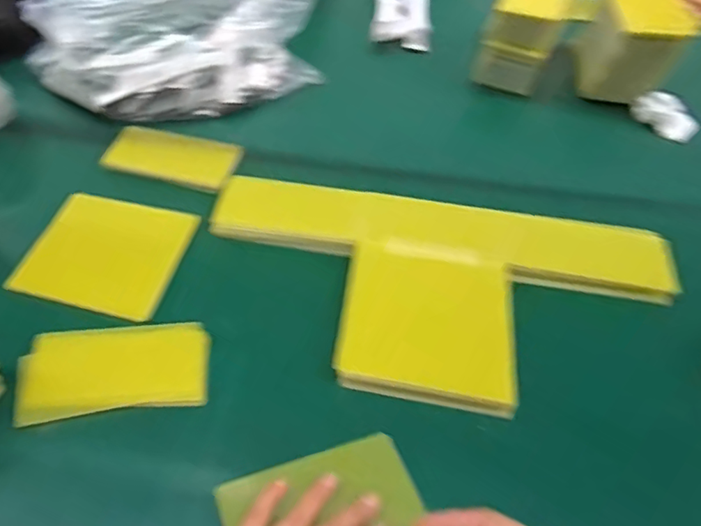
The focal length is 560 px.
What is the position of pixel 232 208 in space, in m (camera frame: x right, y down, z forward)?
(-0.124, -0.056, 0.563)

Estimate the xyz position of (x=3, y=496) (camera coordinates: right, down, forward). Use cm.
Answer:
(-25.3, 17.0, 36.7)

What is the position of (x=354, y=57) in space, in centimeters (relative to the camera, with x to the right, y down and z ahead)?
(0.0, -29.0, 80.8)

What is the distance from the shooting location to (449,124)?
78.7 cm

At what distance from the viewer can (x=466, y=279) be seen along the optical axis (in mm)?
484

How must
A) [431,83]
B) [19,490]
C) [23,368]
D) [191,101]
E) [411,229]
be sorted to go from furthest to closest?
[431,83], [191,101], [411,229], [23,368], [19,490]

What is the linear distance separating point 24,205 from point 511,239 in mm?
512

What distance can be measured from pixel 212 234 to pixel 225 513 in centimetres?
27.5

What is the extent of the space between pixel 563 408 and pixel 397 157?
406mm

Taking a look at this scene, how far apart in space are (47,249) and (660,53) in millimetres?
705

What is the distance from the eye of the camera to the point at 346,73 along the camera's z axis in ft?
2.622

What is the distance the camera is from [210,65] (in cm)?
69.0

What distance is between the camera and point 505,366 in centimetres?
47.0

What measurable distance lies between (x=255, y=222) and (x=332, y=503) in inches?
11.34

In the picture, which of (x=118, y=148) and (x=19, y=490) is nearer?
(x=19, y=490)

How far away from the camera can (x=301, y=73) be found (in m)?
0.723

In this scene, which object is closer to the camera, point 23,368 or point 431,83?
point 23,368

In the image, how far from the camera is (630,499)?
0.445 metres

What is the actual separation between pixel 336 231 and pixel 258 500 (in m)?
0.284

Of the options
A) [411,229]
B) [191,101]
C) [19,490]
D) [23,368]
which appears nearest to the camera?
[19,490]

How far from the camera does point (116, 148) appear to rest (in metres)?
0.624

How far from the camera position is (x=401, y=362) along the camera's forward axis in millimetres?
464

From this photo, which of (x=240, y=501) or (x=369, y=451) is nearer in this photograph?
(x=240, y=501)
